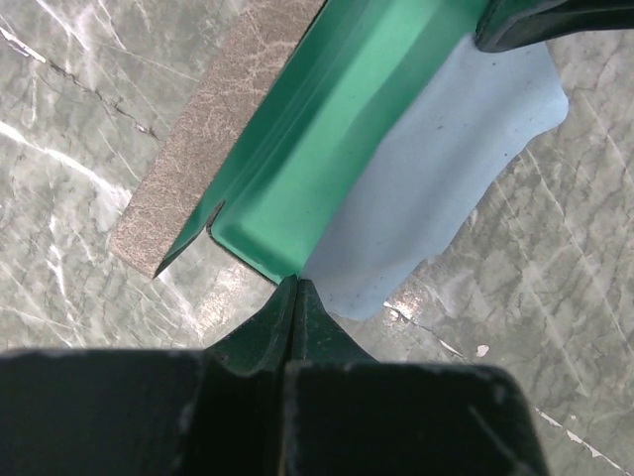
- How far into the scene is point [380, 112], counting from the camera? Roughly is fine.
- about 0.18 m
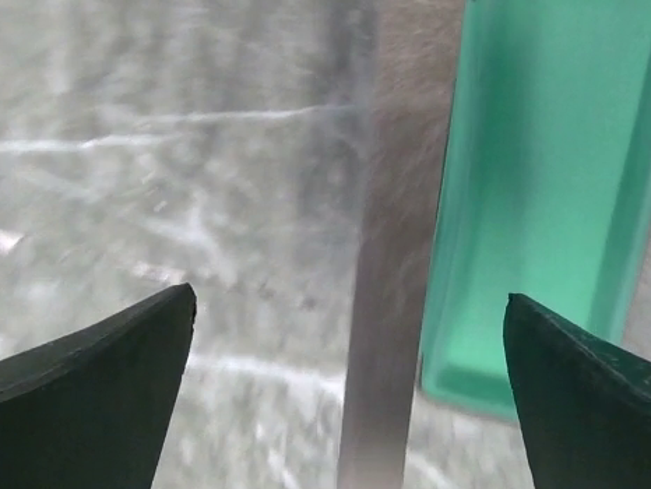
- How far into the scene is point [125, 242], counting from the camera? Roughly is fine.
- about 0.25 m
